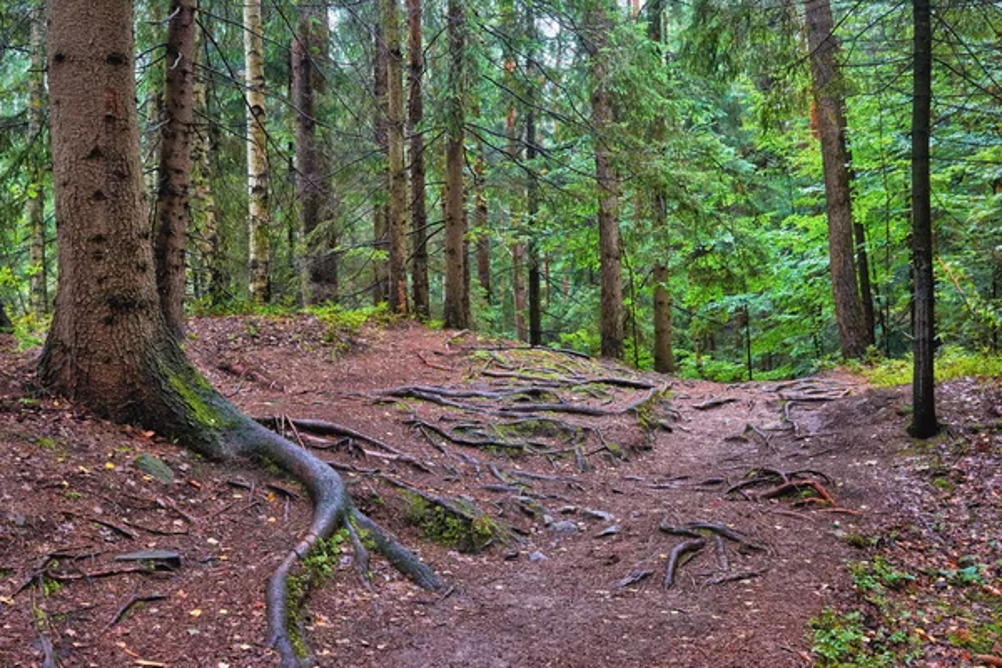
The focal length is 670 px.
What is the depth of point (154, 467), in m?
4.621
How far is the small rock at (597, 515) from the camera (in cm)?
643.0
